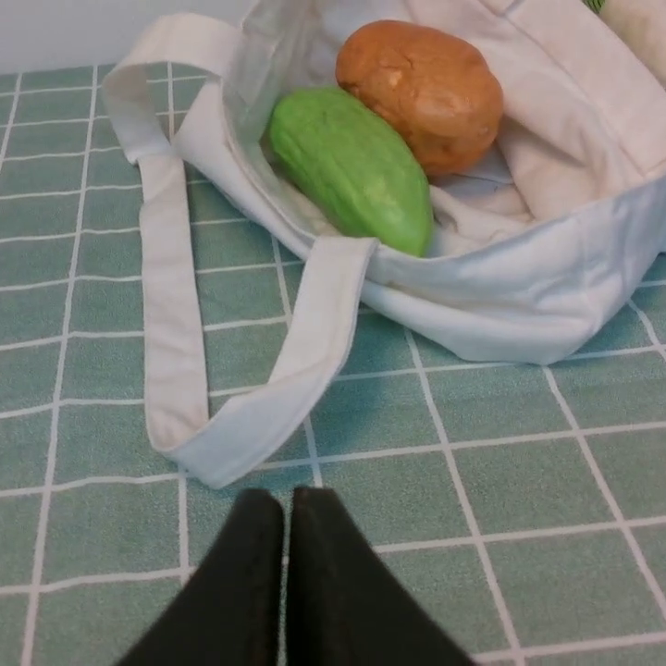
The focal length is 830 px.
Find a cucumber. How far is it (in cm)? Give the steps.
Position in the image: (349, 163)
Endpoints: (319, 208), (397, 133)
Apparent span = sqrt((397 - 319)^2 + (208 - 133)^2) = 108 px
Real span ≈ 4.5 cm
Distance = focal length * real span / apparent span = 830 * 4.5 / 108 = 34.6 cm
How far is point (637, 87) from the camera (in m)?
0.358
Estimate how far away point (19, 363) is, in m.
0.334
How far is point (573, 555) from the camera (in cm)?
26.3
